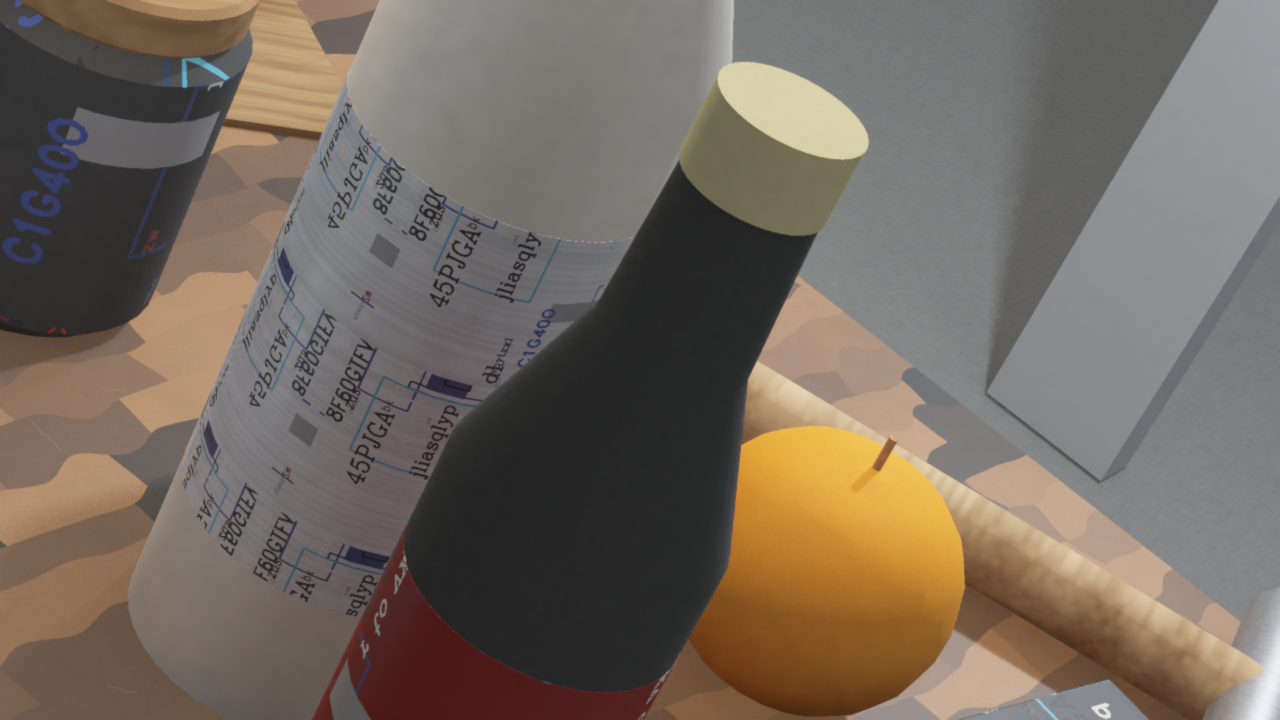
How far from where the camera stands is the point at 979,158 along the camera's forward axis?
2730 mm

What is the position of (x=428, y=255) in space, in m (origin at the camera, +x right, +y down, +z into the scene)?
(-0.045, -0.022, 0.644)

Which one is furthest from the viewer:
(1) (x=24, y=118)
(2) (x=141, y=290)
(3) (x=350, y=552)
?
(2) (x=141, y=290)

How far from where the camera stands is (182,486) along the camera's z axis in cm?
70.8

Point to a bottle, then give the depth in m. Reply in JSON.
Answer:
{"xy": [609, 447], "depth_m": 0.559}

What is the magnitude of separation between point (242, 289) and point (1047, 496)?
27.0 cm

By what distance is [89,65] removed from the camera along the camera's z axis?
2.462 feet

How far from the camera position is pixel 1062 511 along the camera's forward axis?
3.142ft

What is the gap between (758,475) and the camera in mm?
777

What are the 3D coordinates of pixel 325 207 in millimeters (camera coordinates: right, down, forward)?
(-68, -33, 658)

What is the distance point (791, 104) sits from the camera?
1.790ft

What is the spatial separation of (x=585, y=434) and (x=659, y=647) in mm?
48

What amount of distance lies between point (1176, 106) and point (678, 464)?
67.56 inches

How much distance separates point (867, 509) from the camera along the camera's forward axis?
0.769 m

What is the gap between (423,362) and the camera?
65.7cm

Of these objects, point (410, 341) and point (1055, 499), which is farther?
point (1055, 499)

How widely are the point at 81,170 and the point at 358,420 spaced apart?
0.142 metres

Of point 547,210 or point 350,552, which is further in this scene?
point 350,552
